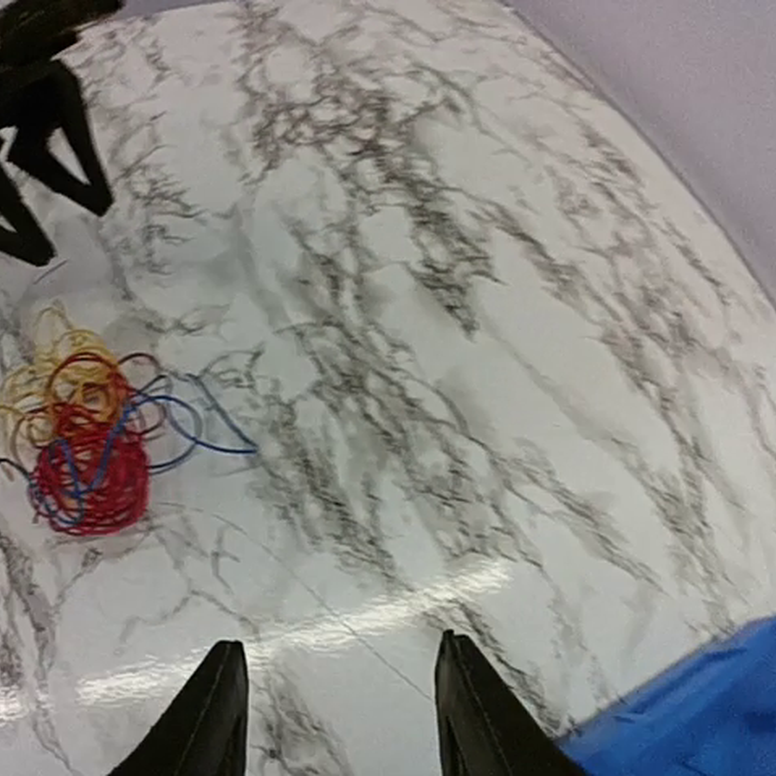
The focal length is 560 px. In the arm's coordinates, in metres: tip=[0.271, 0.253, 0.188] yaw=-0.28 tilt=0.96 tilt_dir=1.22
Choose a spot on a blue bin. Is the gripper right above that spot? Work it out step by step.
Blue bin: at (770, 702)
Spot straight below the gripper: (308, 664)
Error right in the image ~ 0.260 m
Error up in the image ~ -0.060 m
Image right, in the arm's axes = (cos(yaw), sin(yaw)) = (cos(-0.28), sin(-0.28)) = (0.961, -0.276)
Image up, in the arm's axes = (-sin(yaw), cos(yaw)) = (0.276, 0.961)
Move = error right * image right + error up * image up = 0.260 * (0.961, -0.276) + (-0.060) * (0.276, 0.961) = (0.233, -0.129) m
New position = tip + move = (0.271, 0.253) + (0.233, -0.129) = (0.504, 0.124) m
Length of the move = sqrt(0.233**2 + (-0.129)**2) = 0.266 m
Lined up (within 0.02 m)? 0.266 >= 0.02, so no
